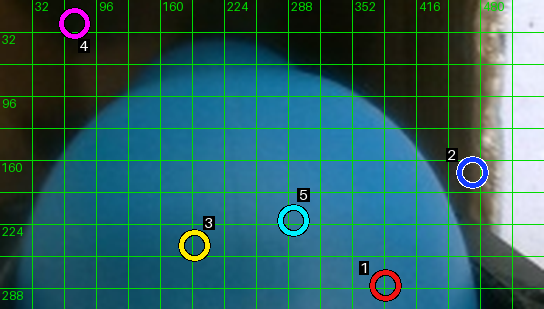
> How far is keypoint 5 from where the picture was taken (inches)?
I'd estimate 2.8 in.
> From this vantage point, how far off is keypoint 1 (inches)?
2.8 in.
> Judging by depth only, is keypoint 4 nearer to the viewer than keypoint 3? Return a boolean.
false
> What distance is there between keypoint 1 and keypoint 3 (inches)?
About 0.9 in apart.
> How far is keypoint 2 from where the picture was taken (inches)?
Close to 4.4 in.
